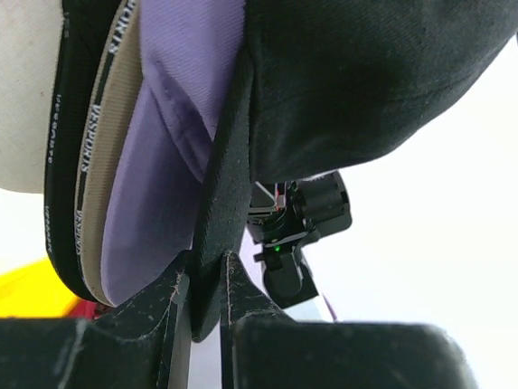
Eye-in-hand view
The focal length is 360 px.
<question>If the robot finishes with the tan hat at (x=112, y=136) and moves on to the black NY hat at (x=364, y=81), is its sideways motion in the image to the right or left?
A: right
B: left</question>
<answer>A</answer>
<question>If the next step is backing off from the black NY hat at (x=364, y=81), which way, right or left in the camera image, should the gripper head?
A: right
B: left</question>
<answer>B</answer>
<question>Would the lavender hat at (x=170, y=136) be cut away before the middle if you cropped the photo bit by bit from its left side?
A: yes
B: no</question>
<answer>A</answer>
